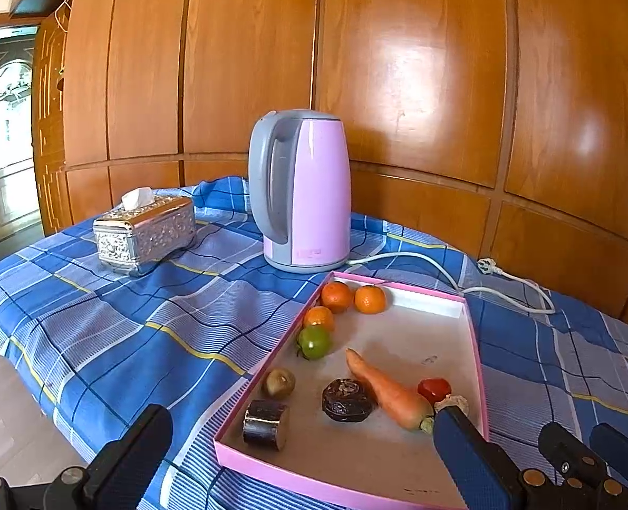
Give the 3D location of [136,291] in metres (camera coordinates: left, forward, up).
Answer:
(0.266, 0.433, -0.046)

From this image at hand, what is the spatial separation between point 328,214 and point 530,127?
43.1 centimetres

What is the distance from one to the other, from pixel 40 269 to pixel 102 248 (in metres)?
0.199

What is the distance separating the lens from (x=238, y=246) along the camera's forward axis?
59.6cm

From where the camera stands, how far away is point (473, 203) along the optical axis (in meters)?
0.578

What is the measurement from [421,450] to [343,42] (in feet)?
2.285

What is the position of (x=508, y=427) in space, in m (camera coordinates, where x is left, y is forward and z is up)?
(-0.186, 0.232, -0.152)

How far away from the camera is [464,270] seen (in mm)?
548

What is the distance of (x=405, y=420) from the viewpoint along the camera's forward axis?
21.8cm

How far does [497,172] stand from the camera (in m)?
0.541

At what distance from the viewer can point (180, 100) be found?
2.492 feet

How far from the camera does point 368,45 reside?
55.3 cm

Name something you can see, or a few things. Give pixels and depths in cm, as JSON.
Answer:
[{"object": "pink tray", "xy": [337, 489], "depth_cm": 15.3}, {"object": "dark round fruit", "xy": [348, 400], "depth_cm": 23.0}, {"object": "pink kettle", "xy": [305, 199], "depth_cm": 46.1}, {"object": "green tomato", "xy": [314, 342], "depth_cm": 30.1}, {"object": "kiwi", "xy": [280, 383], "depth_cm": 24.6}, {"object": "dark cut chunk", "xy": [266, 424], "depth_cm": 19.4}]

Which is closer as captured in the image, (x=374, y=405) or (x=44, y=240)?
(x=374, y=405)

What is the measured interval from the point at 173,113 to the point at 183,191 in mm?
229

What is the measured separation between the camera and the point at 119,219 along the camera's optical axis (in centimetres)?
46.5

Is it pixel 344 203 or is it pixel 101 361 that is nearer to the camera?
pixel 101 361

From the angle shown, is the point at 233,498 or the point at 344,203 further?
the point at 344,203
